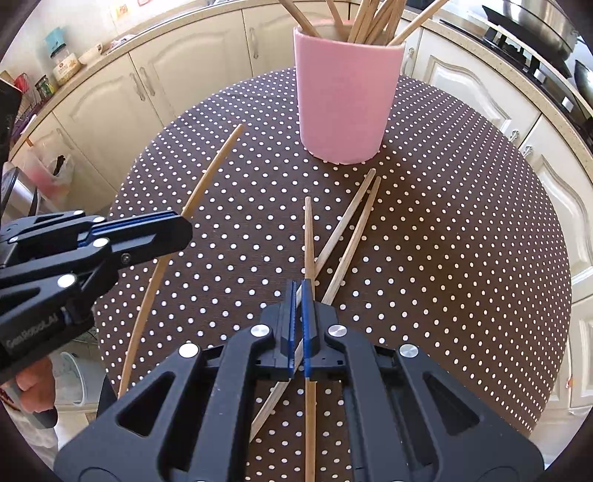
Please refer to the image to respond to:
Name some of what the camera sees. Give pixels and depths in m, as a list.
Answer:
- pink cup [347, 96]: 0.138 m
- table [463, 241]: 0.160 m

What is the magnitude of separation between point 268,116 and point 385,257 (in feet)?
0.640

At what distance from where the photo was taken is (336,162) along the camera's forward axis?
0.648 ft

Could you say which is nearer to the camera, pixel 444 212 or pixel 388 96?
pixel 388 96

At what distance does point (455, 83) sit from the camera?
0.412m

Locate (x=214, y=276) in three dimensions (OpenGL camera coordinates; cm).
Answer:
(-6.0, -3.5, -15.6)

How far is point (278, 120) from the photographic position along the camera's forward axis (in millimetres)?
231

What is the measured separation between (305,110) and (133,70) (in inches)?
32.44

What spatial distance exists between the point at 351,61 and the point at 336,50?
0.040ft

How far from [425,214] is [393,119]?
0.130 m

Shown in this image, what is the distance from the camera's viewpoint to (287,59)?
2.404 ft

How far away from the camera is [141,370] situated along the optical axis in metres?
0.119

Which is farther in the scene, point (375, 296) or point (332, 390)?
point (375, 296)

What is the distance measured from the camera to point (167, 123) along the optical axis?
770mm

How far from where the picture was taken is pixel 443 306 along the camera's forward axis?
0.138 meters

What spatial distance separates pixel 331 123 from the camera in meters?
0.163

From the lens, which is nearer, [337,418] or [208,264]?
[337,418]

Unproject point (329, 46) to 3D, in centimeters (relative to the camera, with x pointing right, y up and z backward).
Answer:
(2.0, 11.2, -10.7)
